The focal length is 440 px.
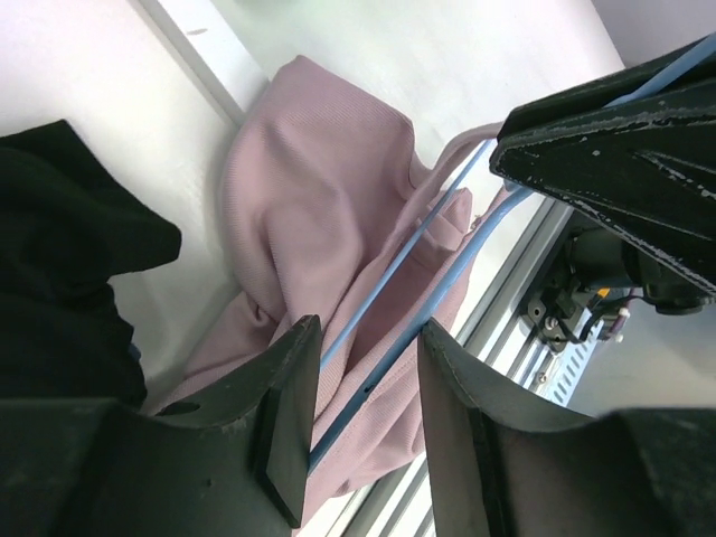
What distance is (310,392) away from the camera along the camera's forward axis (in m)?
0.125

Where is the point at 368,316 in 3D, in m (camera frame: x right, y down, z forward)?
(0.003, 0.029, 0.274)

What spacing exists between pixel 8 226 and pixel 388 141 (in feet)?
0.652

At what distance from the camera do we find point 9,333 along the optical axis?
172mm

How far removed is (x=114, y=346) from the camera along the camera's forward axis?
0.195 m

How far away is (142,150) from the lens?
256 millimetres

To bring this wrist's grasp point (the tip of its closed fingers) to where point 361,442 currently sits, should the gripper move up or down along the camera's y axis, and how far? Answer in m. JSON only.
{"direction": "down", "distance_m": 0.084}

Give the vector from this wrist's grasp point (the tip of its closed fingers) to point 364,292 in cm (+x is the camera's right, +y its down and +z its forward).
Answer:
(-0.1, -0.5, 10.8)

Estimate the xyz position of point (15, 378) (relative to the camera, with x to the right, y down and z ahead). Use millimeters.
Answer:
(-137, 43, 170)

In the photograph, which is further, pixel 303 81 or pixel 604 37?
pixel 604 37

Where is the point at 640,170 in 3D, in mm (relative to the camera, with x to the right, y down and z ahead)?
(72, -26, 113)

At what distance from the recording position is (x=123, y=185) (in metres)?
0.250

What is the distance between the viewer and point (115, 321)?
0.678 feet

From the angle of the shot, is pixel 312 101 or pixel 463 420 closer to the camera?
pixel 463 420

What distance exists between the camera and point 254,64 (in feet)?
0.901

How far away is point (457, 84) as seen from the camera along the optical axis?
0.388 m

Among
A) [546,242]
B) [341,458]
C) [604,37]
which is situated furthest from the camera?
[604,37]

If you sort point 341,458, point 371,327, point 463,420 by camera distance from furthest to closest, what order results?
1. point 371,327
2. point 341,458
3. point 463,420

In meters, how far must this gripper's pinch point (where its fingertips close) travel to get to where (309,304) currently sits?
0.100

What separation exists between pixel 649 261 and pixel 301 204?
0.955ft

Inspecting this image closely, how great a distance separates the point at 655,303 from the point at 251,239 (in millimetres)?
335

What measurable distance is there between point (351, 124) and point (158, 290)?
0.152 meters

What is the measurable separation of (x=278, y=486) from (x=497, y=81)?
42.4 centimetres

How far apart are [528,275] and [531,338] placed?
0.061 meters

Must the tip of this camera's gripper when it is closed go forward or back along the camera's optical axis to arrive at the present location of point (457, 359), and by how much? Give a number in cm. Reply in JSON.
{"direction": "back", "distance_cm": 4.7}

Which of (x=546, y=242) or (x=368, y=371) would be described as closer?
(x=368, y=371)

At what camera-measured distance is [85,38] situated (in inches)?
9.58
